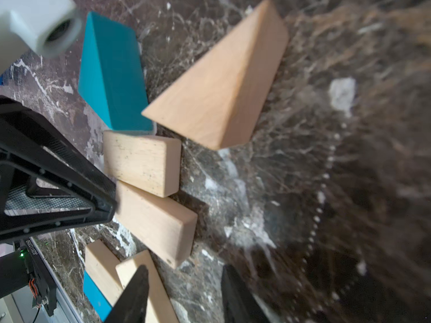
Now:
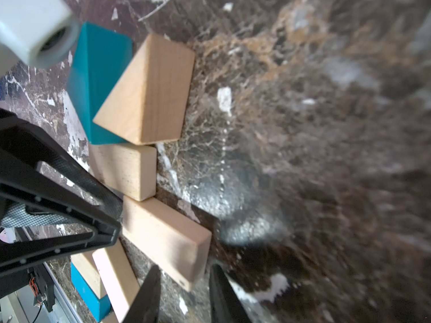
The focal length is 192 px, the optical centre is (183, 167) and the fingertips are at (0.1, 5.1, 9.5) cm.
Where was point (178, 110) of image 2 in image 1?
[257, 105]
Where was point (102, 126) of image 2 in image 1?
[155, 120]
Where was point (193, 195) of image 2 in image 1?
[269, 214]
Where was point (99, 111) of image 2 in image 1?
[154, 102]
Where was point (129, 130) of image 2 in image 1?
[205, 131]
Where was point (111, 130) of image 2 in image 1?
[170, 126]
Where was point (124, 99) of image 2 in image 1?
[202, 90]
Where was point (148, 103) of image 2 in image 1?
[240, 97]
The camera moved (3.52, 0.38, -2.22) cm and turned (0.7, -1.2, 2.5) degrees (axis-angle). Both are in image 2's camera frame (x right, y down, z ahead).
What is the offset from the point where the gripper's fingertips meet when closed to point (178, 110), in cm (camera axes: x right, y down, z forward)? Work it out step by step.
Match in image 1: (257, 105)
Lens distortion: small
Corrected for the turn = (257, 105) rotated by (-0.7, 1.2, -2.5) degrees = (259, 104)
Shift in x = 259 - 178 = 81 px
Pixels from centre = 259 - 183 = 76 px
Depth = (focal length * move right - pixels from centre * move ahead) / shift = (192 * 3.52 - 76 * (-2.22)) / 81 = (675.84 - (-168.72)) / 81 = 844.56 / 81 = 10.4 cm
Right of the camera ≈ -0.3 cm
Down from the camera ≈ -2.9 cm
Offset = (right, down, depth) - fingertips = (-0.3, -2.9, 10.4) - (0.1, 5.1, 9.5) = (-0.4, -8.0, 0.9) cm
Between the fingers? no
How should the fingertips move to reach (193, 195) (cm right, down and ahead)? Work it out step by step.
Match in image 1: (269, 214)
Lens distortion: small
Corrected for the turn = (269, 214) rotated by (-0.7, 1.2, -2.5) degrees = (276, 213)
Shift in x = 276 - 193 = 83 px
Pixels from centre = 276 - 183 = 93 px
Depth = (focal length * move right - pixels from centre * move ahead) / shift = (192 * 3.52 - 93 * (-2.22)) / 83 = (675.84 - (-206.46)) / 83 = 882.3 / 83 = 10.6 cm
Right of the camera = (x - centre x) * depth / focal length = (193 - 183) * 10.6 / 192 = 0.6 cm
Down from the camera = (y - centre y) * depth / focal length = (195 - 167) * 10.6 / 192 = 1.5 cm
Offset = (right, down, depth) - fingertips = (0.6, 1.5, 10.6) - (0.1, 5.1, 9.5) = (0.5, -3.6, 1.1) cm
Between the fingers? no
